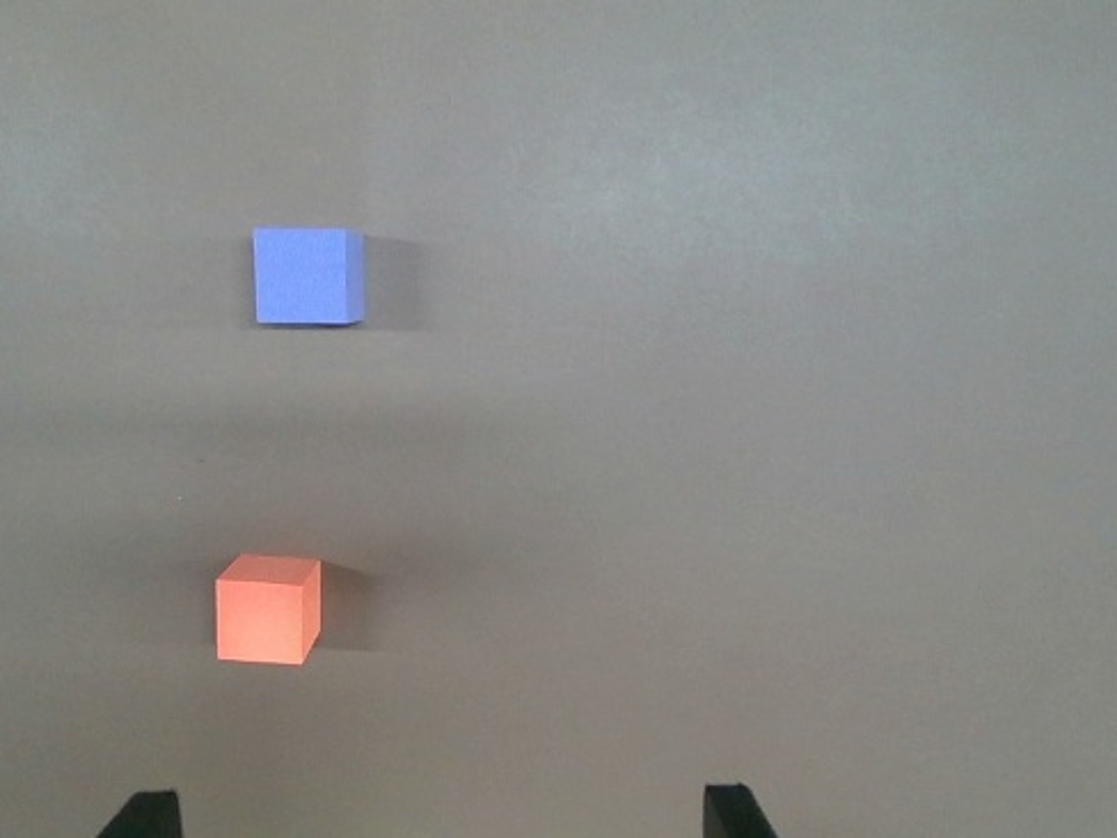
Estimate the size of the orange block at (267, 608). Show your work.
Physical size ~ 7.7 cm
Edge pixels: (267, 557), (267, 662)
Apparent size = 662 - 557 = 105 px
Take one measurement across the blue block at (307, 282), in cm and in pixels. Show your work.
Physical size ~ 5.9 cm
Edge pixels: (307, 230), (307, 323)
Apparent size = 323 - 230 = 93 px
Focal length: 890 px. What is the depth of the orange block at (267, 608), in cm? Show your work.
Depth = focal length * physical size / apparent size = 890 * 7.7 / 105 = 65.3 cm
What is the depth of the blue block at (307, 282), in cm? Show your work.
Depth = focal length * physical size / apparent size = 890 * 5.9 / 93 = 56.5 cm
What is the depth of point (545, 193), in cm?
60.3
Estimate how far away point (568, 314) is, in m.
0.62
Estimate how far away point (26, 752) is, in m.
0.72
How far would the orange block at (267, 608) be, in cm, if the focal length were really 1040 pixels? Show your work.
Depth = focal length * physical size / apparent size = 1040 * 7.7 / 105 = 76.3 cm
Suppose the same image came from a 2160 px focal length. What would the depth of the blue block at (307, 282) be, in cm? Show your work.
Depth = focal length * physical size / apparent size = 2160 * 5.9 / 93 = 137.0 cm
